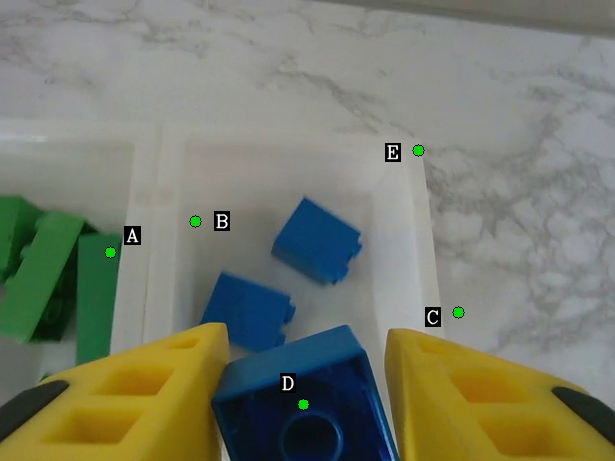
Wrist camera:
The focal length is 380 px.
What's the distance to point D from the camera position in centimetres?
Estimated at 7.9 cm.
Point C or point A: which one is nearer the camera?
Point A, by the look of it.
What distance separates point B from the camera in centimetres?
I'd estimate 23.2 cm.
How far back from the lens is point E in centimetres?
The depth is 18.1 cm.
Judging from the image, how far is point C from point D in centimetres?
They're about 19.1 cm apart.
